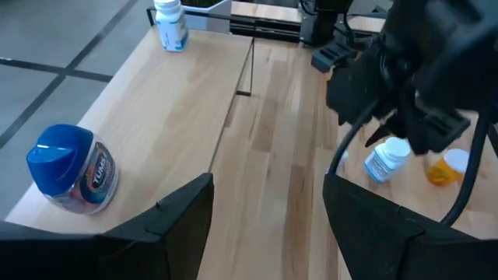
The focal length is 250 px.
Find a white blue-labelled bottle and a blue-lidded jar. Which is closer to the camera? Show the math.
White blue-labelled bottle: at (170, 15), depth ≈ 38.9 cm
Blue-lidded jar: at (71, 164), depth ≈ 21.4 cm
Compare the depths: 21.4 < 38.9
Closer to the camera: blue-lidded jar
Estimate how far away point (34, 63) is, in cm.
189.4
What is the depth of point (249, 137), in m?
0.521
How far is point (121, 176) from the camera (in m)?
0.298
